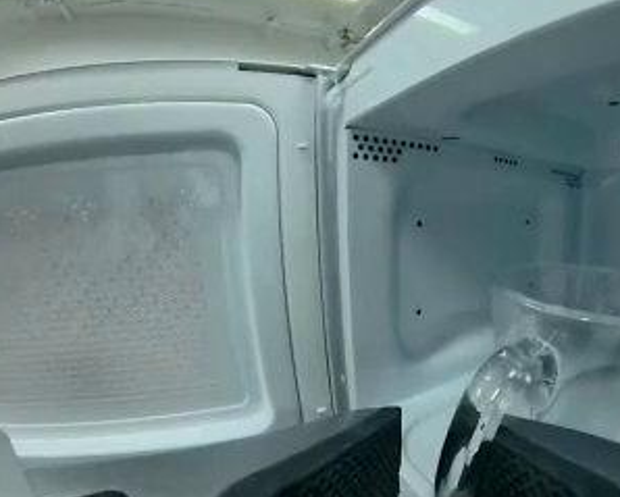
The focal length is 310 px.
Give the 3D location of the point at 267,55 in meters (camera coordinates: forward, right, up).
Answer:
(3.617, -0.634, 2.259)

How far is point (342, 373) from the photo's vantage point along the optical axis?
0.192 metres

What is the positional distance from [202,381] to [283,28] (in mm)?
4262

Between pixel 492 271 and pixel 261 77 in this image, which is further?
pixel 492 271

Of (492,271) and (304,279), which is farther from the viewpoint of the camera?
(492,271)

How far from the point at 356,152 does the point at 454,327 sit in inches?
5.97

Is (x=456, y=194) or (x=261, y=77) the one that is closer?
(x=261, y=77)

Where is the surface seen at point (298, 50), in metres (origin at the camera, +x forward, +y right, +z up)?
(3.692, -0.282, 2.402)

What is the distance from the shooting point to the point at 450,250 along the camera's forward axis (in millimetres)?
207

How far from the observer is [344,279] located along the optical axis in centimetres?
18.2

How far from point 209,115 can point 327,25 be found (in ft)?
13.508

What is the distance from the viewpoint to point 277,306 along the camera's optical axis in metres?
0.181

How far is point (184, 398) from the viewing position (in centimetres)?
19.3

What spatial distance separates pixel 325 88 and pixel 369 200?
0.067 meters

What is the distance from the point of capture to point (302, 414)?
191 mm

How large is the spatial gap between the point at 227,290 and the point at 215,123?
0.288 ft

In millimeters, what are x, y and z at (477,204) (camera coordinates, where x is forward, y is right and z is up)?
(209, 121, 34)

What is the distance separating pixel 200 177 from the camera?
17.6cm

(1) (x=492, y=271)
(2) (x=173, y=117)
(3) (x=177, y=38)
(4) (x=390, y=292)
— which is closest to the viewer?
(2) (x=173, y=117)

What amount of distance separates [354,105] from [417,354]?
166mm

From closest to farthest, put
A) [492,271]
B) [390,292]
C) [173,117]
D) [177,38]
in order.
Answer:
[173,117], [390,292], [492,271], [177,38]

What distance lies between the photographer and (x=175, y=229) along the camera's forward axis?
179 mm

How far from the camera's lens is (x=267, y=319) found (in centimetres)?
18.1
